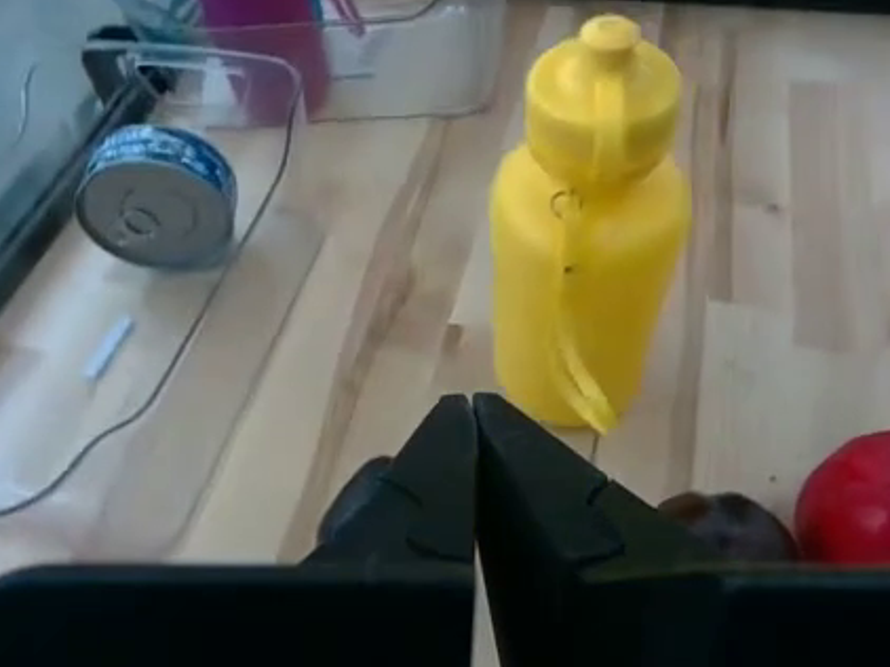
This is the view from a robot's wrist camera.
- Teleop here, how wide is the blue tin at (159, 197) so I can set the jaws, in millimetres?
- That'd be about 82 millimetres.
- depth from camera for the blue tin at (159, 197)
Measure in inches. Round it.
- Roughly 15 inches.
